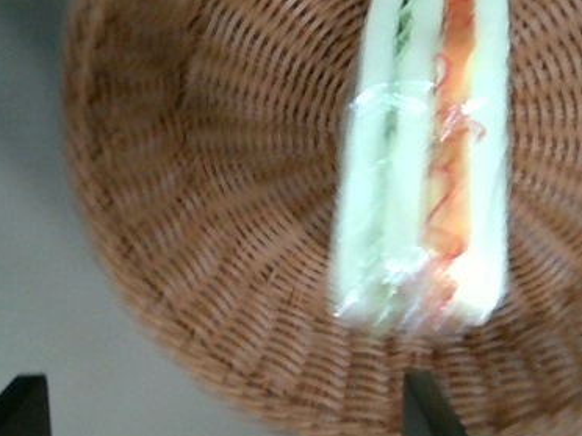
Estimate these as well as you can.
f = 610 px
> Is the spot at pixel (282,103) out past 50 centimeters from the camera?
no
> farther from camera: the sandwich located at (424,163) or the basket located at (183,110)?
basket
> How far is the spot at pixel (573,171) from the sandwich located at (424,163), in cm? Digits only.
10.7
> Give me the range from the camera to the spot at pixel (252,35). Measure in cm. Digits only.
26.8
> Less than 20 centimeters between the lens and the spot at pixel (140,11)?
no
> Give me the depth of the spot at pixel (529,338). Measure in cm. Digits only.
28.5
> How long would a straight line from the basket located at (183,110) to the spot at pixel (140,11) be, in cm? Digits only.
5.3
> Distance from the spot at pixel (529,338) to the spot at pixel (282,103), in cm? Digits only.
15.8
